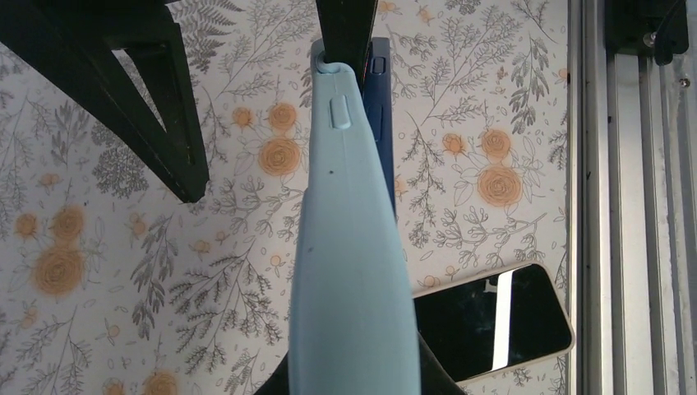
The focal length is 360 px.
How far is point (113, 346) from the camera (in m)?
0.297
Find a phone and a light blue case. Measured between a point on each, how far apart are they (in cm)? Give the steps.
Phone: at (492, 320), depth ≈ 28.2 cm
Light blue case: at (354, 346), depth ≈ 4.9 cm
Offset in the image plane ≈ 13.8 cm
Depth offset = 28.2 − 4.9 = 23.3 cm
Total distance = √(offset in the image plane² + depth offset²) = √(13.8² + 23.3²) = 27.1 cm
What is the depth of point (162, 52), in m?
0.138
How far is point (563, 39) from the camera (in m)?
0.355
